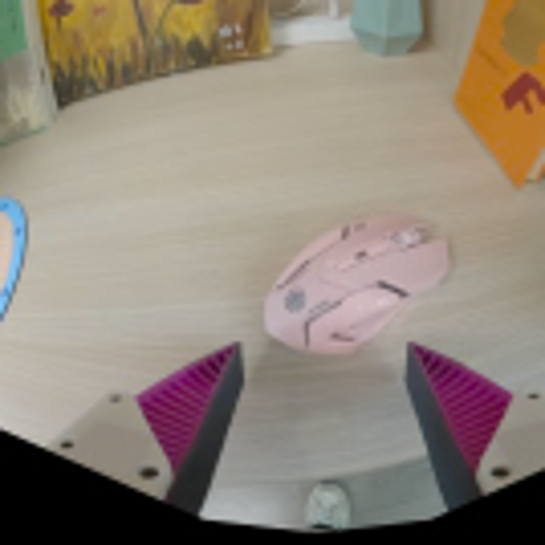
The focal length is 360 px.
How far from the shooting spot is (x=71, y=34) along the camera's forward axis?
34.8 cm

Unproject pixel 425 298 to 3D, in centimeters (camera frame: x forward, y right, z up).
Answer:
(21.6, 9.7, -2.0)

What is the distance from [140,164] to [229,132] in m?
0.096

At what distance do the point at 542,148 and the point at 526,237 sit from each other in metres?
0.073

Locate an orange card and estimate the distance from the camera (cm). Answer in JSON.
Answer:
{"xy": [530, 58], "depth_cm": 18.0}

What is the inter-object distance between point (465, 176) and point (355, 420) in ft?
0.712

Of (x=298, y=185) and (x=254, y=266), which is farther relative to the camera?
(x=298, y=185)

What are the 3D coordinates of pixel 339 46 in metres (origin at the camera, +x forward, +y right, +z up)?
(0.408, 0.086, 0.305)

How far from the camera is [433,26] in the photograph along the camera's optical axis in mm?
364

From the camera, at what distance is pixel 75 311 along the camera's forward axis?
24.7 centimetres

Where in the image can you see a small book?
[10, 50]

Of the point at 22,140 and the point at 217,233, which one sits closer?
the point at 217,233

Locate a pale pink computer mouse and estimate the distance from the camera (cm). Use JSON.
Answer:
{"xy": [359, 278], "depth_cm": 18.8}

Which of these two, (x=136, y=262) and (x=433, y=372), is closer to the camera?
(x=433, y=372)

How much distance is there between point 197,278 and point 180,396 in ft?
0.449

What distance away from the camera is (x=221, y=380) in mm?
134

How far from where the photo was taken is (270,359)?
21.2 cm

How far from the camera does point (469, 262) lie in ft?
0.733

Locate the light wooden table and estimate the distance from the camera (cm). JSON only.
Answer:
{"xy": [189, 205], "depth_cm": 28.6}

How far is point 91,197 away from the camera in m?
0.310

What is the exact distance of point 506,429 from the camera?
0.258 ft
